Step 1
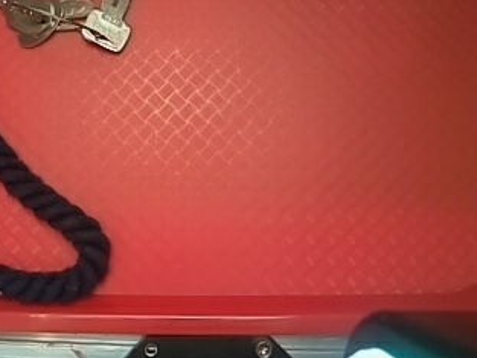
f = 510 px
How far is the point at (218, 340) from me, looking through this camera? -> ~26.9 cm
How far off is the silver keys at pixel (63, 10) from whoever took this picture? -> ~28.1 cm
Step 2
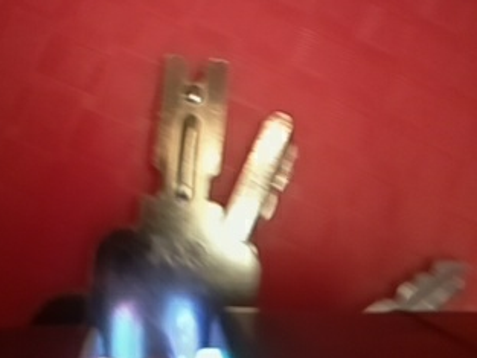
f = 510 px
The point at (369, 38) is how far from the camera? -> ~9.2 cm
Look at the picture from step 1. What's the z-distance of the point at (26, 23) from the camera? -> ~27.9 cm
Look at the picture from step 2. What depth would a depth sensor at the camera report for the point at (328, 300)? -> ~9.0 cm
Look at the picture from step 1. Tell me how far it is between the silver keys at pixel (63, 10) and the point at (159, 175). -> ~11.3 cm
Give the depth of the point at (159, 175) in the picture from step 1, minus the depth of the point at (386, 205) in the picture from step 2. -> 19.2 cm
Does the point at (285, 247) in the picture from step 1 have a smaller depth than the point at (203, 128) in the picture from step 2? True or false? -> false
